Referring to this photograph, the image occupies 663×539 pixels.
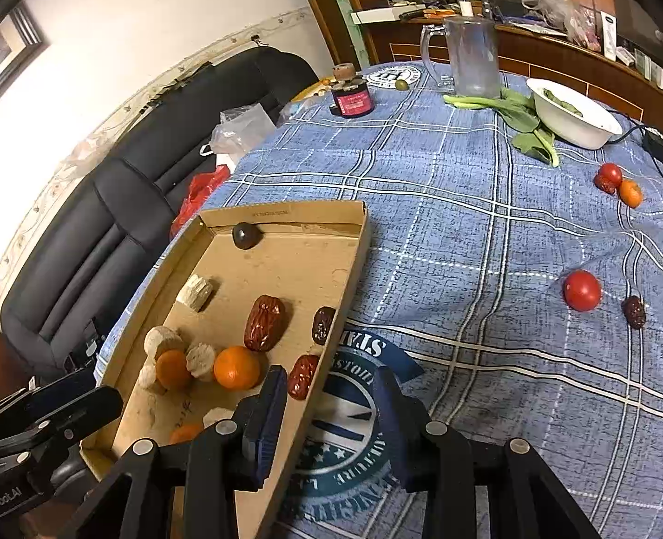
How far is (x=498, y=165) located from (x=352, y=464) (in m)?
0.31

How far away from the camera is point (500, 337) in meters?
0.17

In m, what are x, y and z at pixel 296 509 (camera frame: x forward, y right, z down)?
(0.137, -0.023, 0.155)

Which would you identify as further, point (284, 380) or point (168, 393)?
point (168, 393)

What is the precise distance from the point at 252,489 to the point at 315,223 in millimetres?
228

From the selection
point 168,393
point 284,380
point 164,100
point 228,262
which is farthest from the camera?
point 164,100

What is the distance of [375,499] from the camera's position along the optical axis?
0.13 meters

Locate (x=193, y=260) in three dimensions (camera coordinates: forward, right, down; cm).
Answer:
(30.2, -15.8, -1.3)

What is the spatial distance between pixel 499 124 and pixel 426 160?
144mm

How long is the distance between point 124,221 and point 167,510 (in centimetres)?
109.5

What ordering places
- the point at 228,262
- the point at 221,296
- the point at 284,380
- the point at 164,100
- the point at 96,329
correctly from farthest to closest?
the point at 164,100
the point at 96,329
the point at 228,262
the point at 221,296
the point at 284,380

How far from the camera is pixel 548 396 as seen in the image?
132 mm

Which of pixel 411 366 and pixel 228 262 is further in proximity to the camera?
pixel 228 262

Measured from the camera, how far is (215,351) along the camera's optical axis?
7.90 inches

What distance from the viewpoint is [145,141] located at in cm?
82.7

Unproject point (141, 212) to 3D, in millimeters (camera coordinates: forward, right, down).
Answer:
(867, -690, -229)

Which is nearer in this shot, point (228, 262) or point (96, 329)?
point (228, 262)

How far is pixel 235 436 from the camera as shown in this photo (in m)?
0.07

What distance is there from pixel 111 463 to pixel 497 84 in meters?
0.68

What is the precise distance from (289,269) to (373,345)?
0.11 meters

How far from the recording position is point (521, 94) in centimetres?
31.1

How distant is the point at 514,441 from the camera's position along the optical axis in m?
0.06

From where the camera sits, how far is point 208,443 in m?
0.06
